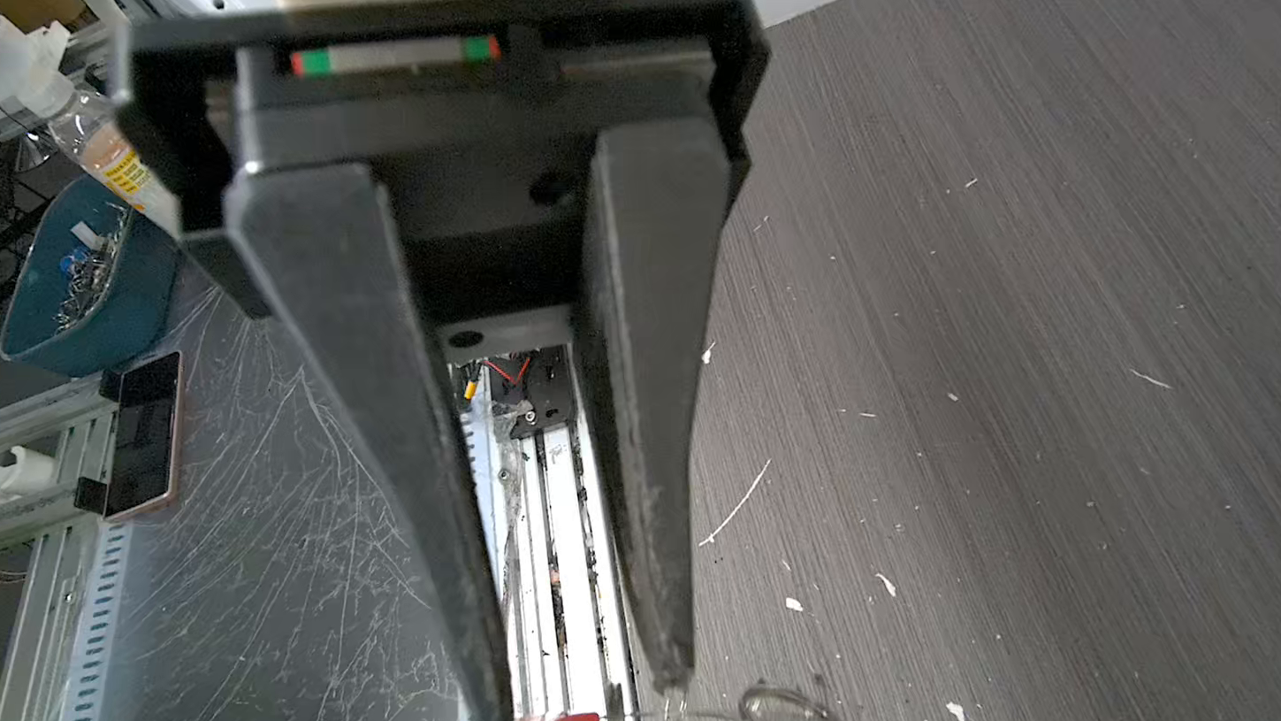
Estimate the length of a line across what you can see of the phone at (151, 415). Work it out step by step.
Actual size ≈ 16.2 cm
Edges: (130, 514), (164, 355)
Apparent size = √((164 - 130)² + (514 - 355)²) = 163 px
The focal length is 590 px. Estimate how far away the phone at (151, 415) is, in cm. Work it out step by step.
Depth = focal length · actual size / apparent size = 590 · 16.2 / 163 = 58.6 cm
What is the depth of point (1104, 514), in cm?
36.8
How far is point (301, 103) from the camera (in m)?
0.087
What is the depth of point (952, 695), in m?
0.355
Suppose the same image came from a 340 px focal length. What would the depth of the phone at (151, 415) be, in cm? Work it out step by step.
Depth = focal length · actual size / apparent size = 340 · 16.2 / 163 = 33.8 cm
